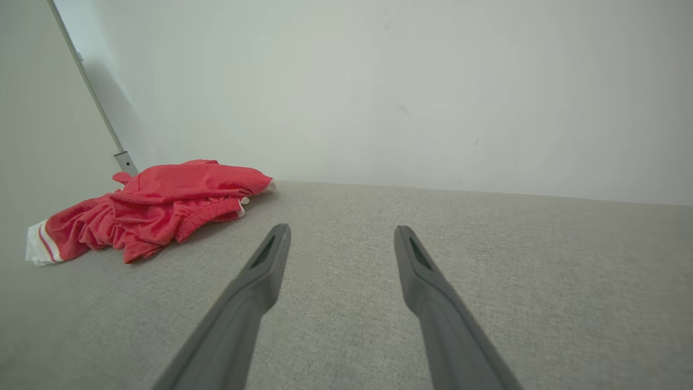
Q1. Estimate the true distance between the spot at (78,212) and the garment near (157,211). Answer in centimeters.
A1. 16.4 cm

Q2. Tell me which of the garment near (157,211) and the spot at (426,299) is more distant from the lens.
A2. the garment near (157,211)

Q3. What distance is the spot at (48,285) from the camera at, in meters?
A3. 0.309 m

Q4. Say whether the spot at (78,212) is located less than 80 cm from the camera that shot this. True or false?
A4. true

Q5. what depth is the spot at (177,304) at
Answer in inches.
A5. 9.4 in

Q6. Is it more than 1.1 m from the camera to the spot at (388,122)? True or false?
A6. false

